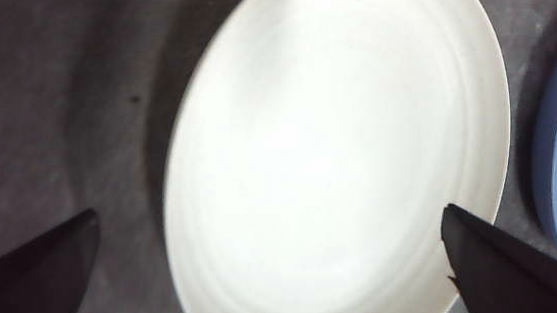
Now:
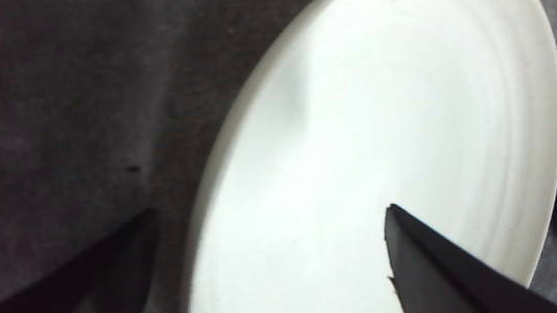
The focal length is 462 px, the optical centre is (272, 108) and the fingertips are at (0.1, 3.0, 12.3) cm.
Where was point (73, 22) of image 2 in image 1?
out of view
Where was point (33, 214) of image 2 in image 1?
[64, 121]
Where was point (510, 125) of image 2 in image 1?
[465, 103]
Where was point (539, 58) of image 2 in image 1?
[482, 43]
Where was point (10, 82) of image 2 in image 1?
[52, 26]
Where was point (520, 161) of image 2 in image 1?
[476, 135]
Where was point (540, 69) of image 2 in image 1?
[484, 53]
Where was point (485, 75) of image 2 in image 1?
[437, 57]
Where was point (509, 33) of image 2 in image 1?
[453, 20]
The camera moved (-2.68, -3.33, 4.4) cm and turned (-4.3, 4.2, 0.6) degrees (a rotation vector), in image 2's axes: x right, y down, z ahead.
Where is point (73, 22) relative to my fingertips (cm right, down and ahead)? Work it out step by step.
In image 1: out of view, so can't triangulate
Estimated depth: about 11.5 cm
Right of the camera = (x - centre x) * depth / focal length = (73 - 272) * 11.5 / 462 = -5.0 cm
Down from the camera = (y - centre y) * depth / focal length = (22 - 108) * 11.5 / 462 = -2.1 cm
From the fingertips = (right, down, depth) - fingertips = (-5.0, -2.1, 11.5) - (0.1, 3.0, 12.3) = (-5.1, -5.1, -0.8) cm
Is that point where the fingertips would close? no
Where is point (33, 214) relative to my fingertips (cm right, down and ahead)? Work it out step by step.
In image 1: (64, 121)
Lens distortion: small
Without the rotation = (64, 121) rotated by (4.3, -4.2, -0.6) degrees = (22, 89)
Shift in y = 89 - 214 = -125 px
Pixels from centre = 89 - 108 = -19 px
Depth = (focal length * move down - pixels from centre * move ahead) / shift = (462 * (-3.33) - (-19) * 4.4) / (-125) = (-1538.46 - (-83.6)) / (-125) = -1454.86 / (-125) = 11.6 cm
Right of the camera = (x - centre x) * depth / focal length = (33 - 272) * 11.6 / 462 = -6.0 cm
Down from the camera = (y - centre y) * depth / focal length = (214 - 108) * 11.6 / 462 = 2.7 cm
From the fingertips = (right, down, depth) - fingertips = (-6.0, 2.7, 11.6) - (0.1, 3.0, 12.3) = (-6.1, -0.3, -0.7) cm
Is that point where the fingertips would close? no
